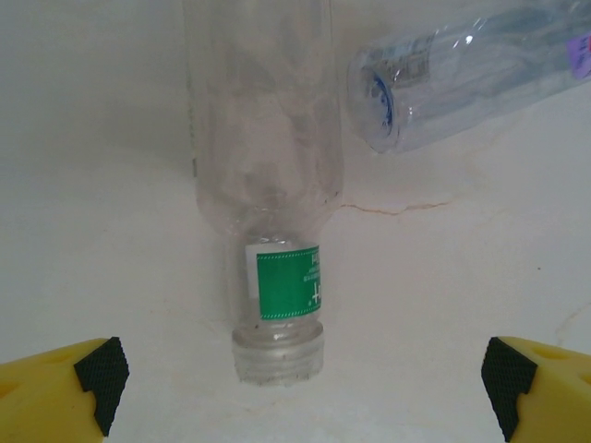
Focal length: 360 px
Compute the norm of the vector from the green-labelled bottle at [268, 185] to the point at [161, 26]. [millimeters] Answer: Around 116 mm.
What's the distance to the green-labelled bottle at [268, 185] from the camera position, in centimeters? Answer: It's about 13.7 cm away.
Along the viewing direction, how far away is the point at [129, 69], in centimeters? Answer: Roughly 18.3 cm from the viewpoint.
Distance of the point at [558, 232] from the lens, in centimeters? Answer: It's roughly 21.3 cm from the lens.
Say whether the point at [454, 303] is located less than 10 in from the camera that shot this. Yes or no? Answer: yes
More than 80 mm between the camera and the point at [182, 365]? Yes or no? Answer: yes
